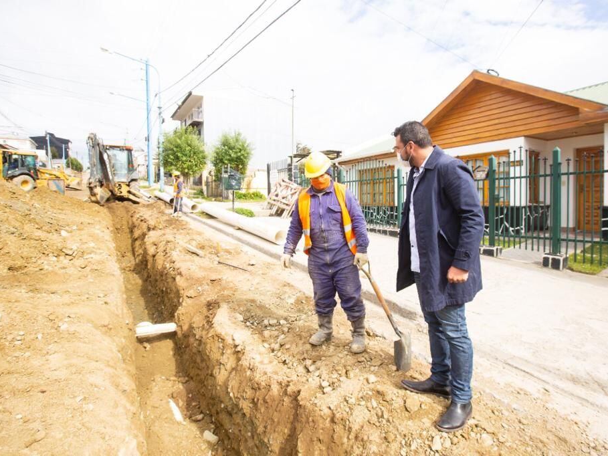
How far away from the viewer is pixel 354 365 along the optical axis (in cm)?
302

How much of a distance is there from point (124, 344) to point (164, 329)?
0.94 metres

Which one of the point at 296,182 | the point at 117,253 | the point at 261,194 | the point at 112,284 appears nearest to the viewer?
the point at 112,284

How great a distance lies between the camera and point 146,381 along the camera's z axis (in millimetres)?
4653

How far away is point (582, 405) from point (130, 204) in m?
16.9

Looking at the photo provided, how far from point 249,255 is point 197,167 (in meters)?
23.6

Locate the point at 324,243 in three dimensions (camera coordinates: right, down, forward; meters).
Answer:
(0.18, 0.13, 3.27)

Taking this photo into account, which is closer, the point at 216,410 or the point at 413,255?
the point at 413,255

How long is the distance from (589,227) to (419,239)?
10.8 meters

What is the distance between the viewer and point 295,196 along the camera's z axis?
46.6ft

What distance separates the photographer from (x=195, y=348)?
15.1 feet

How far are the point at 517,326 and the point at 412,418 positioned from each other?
2401 millimetres

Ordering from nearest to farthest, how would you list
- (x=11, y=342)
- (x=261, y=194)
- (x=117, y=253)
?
(x=11, y=342) < (x=117, y=253) < (x=261, y=194)

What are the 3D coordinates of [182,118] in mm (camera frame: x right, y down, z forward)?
(-14075, -12704, 42485)

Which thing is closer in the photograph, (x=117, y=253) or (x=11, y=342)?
(x=11, y=342)

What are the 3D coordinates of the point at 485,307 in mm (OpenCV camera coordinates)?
(2285, 1009, 4717)

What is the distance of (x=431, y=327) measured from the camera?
2553mm

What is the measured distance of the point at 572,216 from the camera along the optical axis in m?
10.6

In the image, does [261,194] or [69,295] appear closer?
[69,295]

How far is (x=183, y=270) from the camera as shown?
630 cm

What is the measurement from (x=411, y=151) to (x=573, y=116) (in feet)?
30.8

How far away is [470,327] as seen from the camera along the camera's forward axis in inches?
162

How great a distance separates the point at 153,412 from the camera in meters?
4.07
